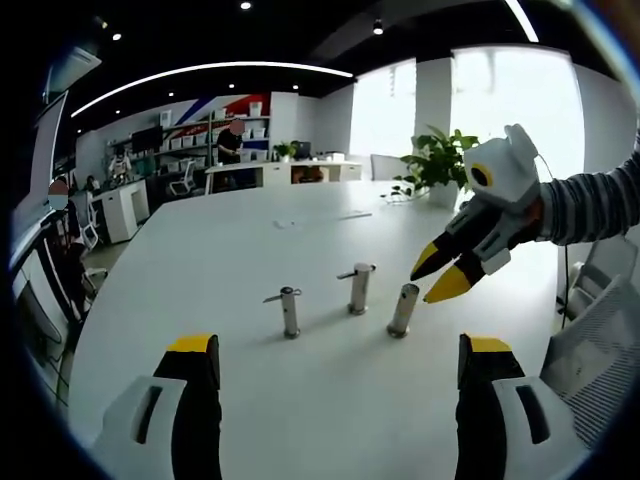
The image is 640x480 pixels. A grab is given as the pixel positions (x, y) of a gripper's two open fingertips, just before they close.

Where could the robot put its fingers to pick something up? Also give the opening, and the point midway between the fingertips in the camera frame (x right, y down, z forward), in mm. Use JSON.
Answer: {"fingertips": [[389, 312], [417, 306]], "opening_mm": 37, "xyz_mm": [76, 71, 214]}

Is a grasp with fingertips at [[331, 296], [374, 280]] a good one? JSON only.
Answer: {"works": true}

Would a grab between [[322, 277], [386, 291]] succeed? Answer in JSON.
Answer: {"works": true}

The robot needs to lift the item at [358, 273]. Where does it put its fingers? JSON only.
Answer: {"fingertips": [[336, 294], [371, 282]]}

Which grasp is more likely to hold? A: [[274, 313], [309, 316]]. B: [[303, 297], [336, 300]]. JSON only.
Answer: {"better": "A", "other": "misses"}

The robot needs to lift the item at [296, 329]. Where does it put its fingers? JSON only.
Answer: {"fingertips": [[265, 313], [319, 315]]}

